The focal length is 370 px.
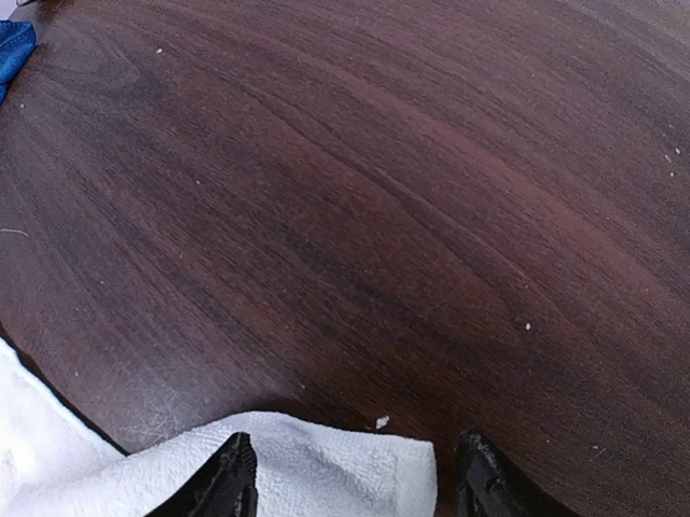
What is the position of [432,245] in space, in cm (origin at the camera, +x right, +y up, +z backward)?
(2.6, 0.3, -11.2)

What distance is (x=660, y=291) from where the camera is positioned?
9.5 centimetres

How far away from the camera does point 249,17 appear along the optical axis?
0.483 ft

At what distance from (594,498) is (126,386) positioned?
0.579ft

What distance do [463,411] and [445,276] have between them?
0.042 metres

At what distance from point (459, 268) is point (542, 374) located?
0.141ft

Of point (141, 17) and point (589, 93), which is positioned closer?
point (589, 93)

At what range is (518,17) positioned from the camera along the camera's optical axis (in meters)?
0.125

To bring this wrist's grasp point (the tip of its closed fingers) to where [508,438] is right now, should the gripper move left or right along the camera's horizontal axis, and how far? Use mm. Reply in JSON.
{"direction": "right", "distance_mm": 47}

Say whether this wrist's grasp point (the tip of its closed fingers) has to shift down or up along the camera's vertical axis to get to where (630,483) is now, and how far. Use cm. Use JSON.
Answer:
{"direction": "down", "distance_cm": 2.4}

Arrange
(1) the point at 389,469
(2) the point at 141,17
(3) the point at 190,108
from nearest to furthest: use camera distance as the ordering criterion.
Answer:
(1) the point at 389,469
(3) the point at 190,108
(2) the point at 141,17

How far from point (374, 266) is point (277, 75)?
0.289ft

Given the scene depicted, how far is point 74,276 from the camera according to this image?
133 mm

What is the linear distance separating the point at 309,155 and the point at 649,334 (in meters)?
0.135

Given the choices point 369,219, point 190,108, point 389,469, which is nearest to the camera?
point 389,469

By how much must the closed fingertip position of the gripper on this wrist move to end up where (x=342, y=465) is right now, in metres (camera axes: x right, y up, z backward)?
(-0.004, -0.009, -0.006)

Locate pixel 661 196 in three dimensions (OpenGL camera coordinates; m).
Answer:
(0.116, 0.022, -0.101)

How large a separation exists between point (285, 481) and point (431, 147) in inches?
4.69

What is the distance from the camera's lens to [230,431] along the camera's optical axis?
10.5 centimetres

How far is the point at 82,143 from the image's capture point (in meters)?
0.150

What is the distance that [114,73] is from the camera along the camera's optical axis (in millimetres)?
158

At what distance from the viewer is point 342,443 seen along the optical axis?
0.333ft

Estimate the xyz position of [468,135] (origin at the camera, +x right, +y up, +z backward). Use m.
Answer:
(0.041, 0.042, -0.117)

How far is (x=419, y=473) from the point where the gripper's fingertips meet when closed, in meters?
0.023

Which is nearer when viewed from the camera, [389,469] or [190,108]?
[389,469]

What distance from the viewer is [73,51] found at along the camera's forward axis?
0.577 ft

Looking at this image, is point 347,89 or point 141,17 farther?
point 141,17
